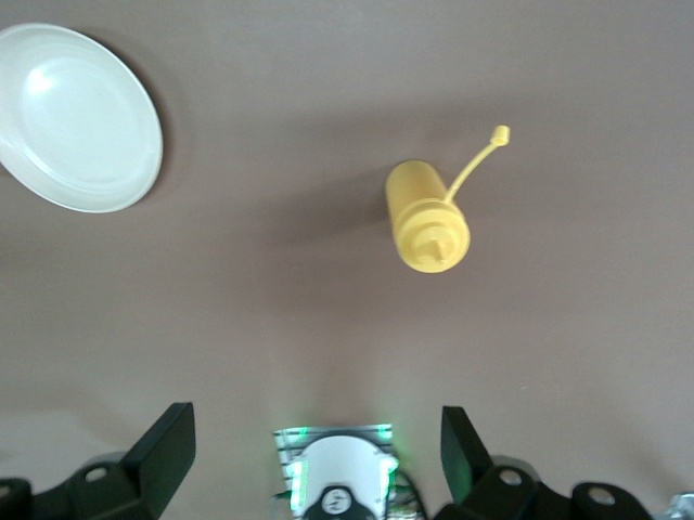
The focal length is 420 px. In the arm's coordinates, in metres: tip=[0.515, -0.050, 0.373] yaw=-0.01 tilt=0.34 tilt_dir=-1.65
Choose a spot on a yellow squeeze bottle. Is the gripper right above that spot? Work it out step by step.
Yellow squeeze bottle: at (429, 226)
Where the gripper would land: (344, 174)
Error right in the picture ≈ 0.075 m
Error up in the picture ≈ -0.002 m
Picture right, in the arm's axes = (cos(yaw), sin(yaw)) = (cos(-0.01), sin(-0.01)) = (1.000, -0.010)
Picture up, in the arm's axes = (-sin(yaw), cos(yaw)) = (0.010, 1.000)
Move = error right * picture right + error up * picture up = 0.075 * (1.000, -0.010) + (-0.002) * (0.010, 1.000) = (0.075, -0.003) m
Target = tip + move = (0.515, -0.050) + (0.075, -0.003) = (0.590, -0.053) m
Distance to move = sqrt(0.075^2 + (-0.003)^2) = 0.075 m
Lined up (within 0.02 m)? 0.075 >= 0.02, so no
